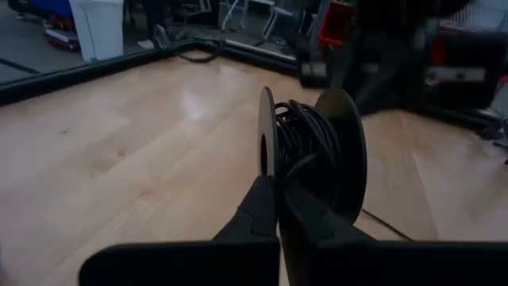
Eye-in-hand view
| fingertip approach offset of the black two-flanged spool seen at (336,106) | 1.3 in |
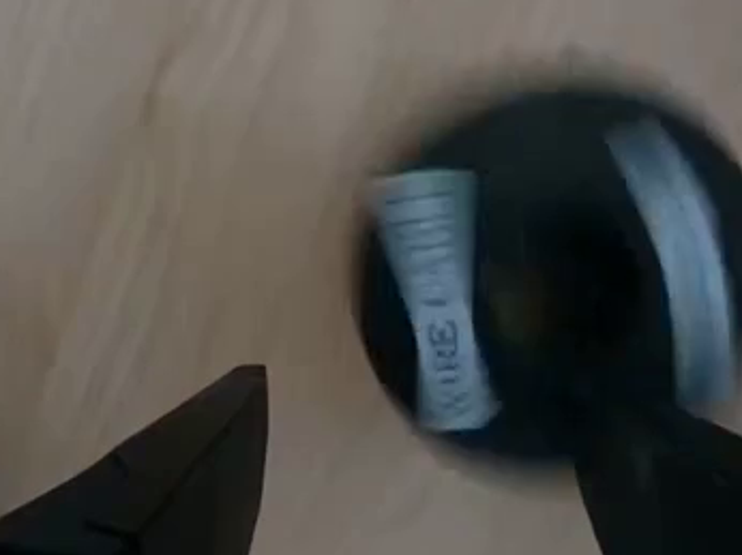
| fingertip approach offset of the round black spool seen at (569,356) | 0.2 in |
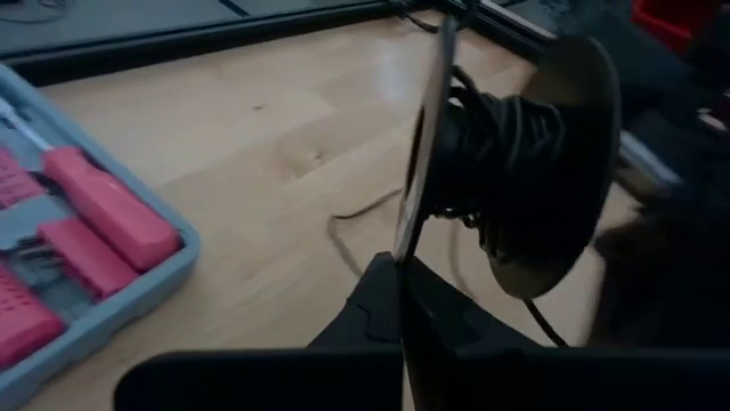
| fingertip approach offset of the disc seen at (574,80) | 0.5 in |
